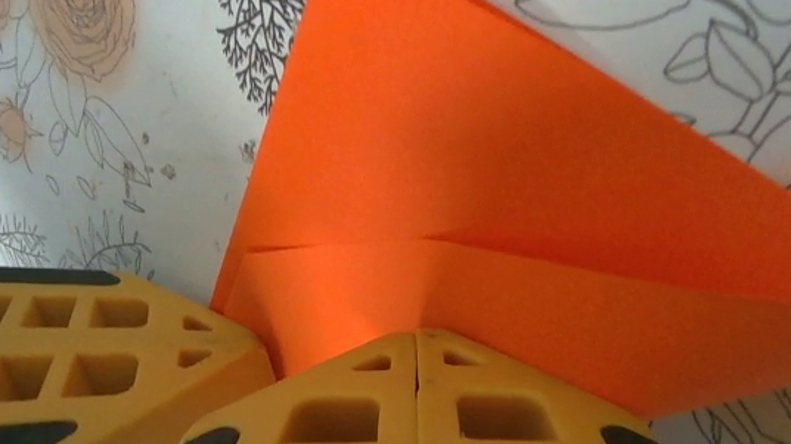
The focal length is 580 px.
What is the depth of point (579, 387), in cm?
7.4
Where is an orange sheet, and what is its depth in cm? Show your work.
Pixel: (458, 179)
Endpoints: (269, 124), (773, 387)
Size in the image = √((773 − 269)² + (387 − 124)²) = 568 px
Real size ≈ 7.8 cm
Depth = focal length × real size / size in the image = 580 × 7.8 / 568 = 8.0 cm
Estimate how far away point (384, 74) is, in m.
0.081
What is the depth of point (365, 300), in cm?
9.6
